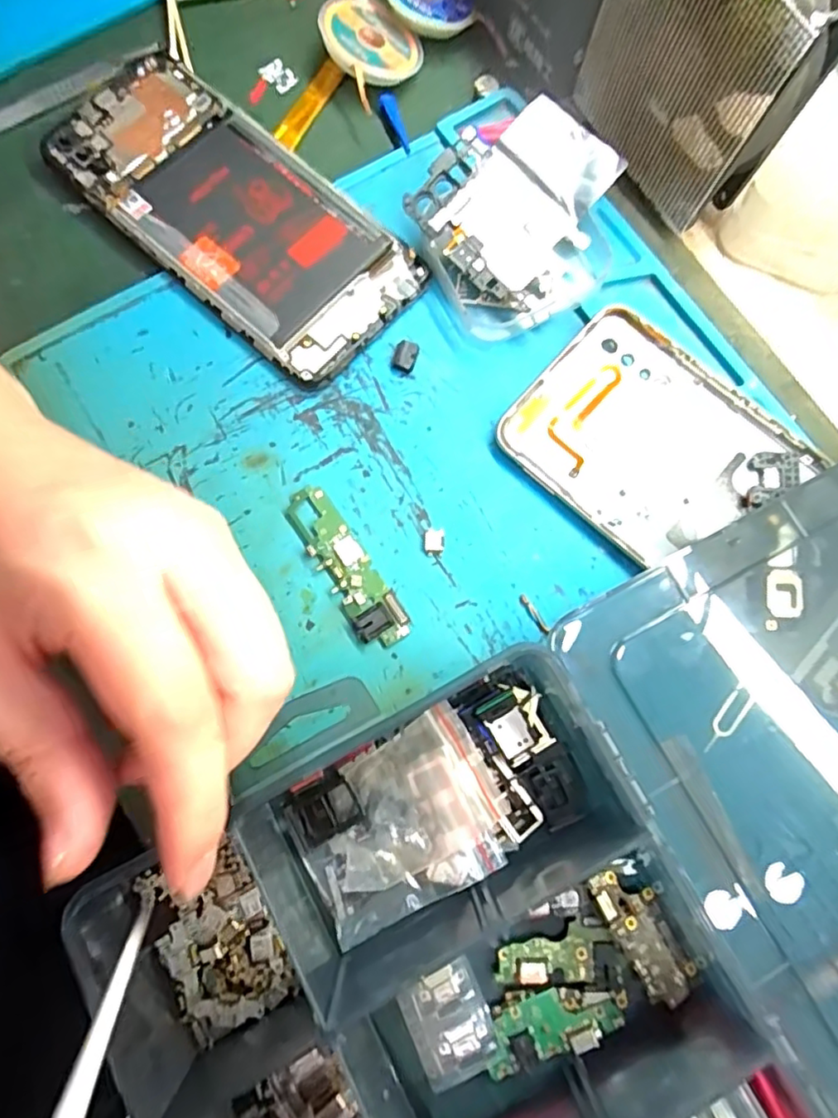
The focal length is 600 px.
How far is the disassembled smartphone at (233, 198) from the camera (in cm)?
24.4
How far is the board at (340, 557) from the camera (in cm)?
22.1
